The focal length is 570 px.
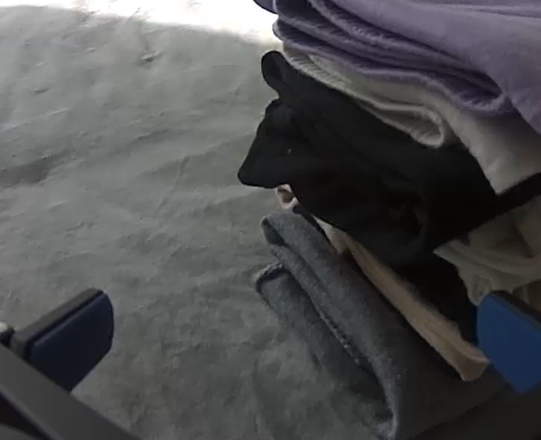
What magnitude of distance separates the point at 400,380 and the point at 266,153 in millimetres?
119

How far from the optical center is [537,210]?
187mm

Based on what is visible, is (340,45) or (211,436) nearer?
(340,45)

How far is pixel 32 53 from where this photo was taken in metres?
0.56

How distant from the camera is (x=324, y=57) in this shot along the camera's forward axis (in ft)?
0.71

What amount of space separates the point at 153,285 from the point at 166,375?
0.06 metres

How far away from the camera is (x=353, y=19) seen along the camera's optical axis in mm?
189

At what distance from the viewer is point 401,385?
8.89 inches

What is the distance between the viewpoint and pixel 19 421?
0.239 ft

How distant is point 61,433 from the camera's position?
67 mm

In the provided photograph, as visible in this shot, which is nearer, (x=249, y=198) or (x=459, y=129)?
(x=459, y=129)

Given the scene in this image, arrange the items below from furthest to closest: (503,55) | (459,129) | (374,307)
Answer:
(374,307) > (459,129) > (503,55)

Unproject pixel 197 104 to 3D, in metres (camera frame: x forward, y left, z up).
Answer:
(0.458, 0.060, 0.095)

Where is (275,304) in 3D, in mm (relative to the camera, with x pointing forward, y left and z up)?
(286, -2, -43)

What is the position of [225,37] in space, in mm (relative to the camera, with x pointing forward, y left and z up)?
(562, 48, 187)

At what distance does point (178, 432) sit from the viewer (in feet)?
0.77

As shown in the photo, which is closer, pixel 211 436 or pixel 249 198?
pixel 211 436

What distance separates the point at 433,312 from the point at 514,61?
0.385 feet

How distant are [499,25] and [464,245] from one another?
0.08m

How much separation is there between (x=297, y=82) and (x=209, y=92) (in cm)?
24.1

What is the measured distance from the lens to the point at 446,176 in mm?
171

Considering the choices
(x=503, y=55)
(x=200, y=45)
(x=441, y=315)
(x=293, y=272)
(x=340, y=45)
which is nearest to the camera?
(x=503, y=55)

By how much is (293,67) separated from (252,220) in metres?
0.12
